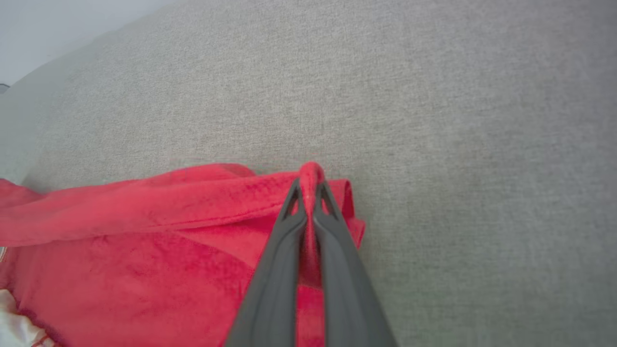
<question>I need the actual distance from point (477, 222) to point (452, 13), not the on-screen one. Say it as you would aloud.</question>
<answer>fifteen centimetres</answer>
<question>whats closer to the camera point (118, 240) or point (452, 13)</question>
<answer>point (452, 13)</answer>
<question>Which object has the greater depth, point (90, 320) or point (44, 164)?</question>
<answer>point (44, 164)</answer>
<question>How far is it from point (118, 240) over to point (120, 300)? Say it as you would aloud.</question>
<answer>five centimetres</answer>
